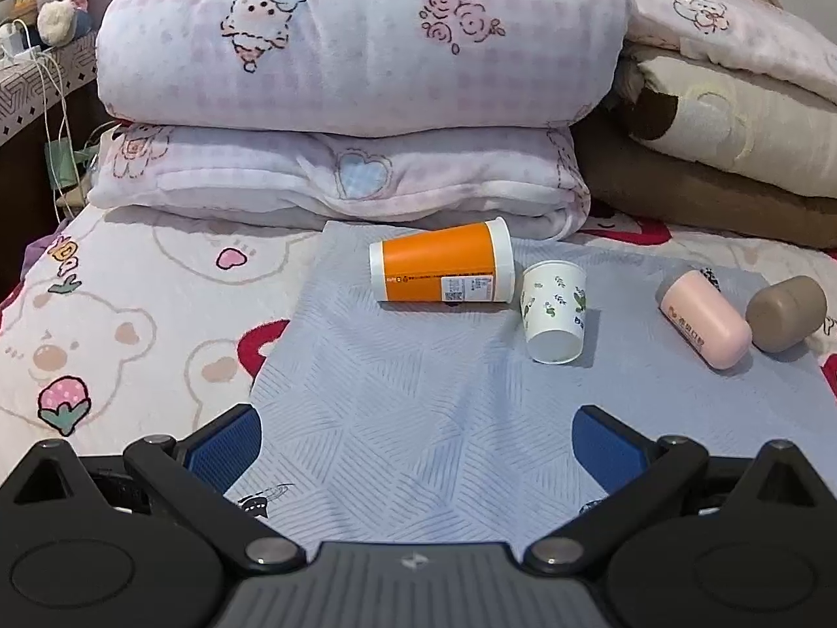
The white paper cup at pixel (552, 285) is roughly 5.9 cm across.
